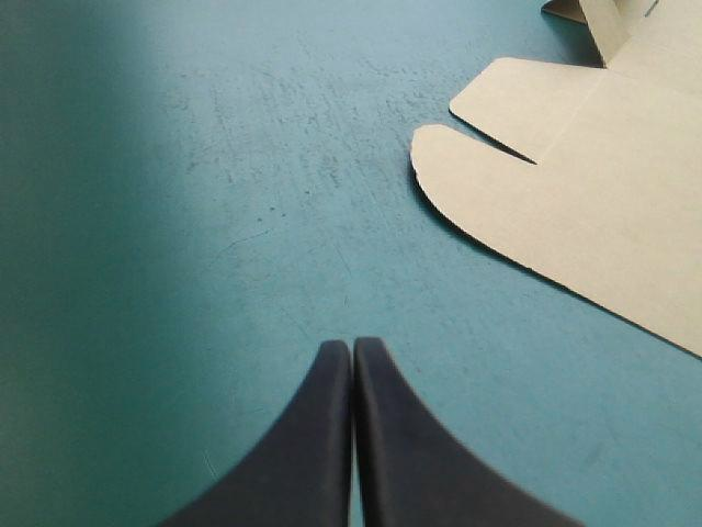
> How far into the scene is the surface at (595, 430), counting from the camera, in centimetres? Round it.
Around 28 cm.
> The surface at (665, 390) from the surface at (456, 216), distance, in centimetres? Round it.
It's about 16 cm.
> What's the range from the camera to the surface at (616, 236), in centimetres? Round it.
The surface at (616, 236) sits about 38 cm away.
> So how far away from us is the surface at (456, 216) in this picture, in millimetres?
Approximately 388 mm.
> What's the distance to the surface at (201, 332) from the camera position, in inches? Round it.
12 in from the camera.
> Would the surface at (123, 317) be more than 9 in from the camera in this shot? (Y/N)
Y
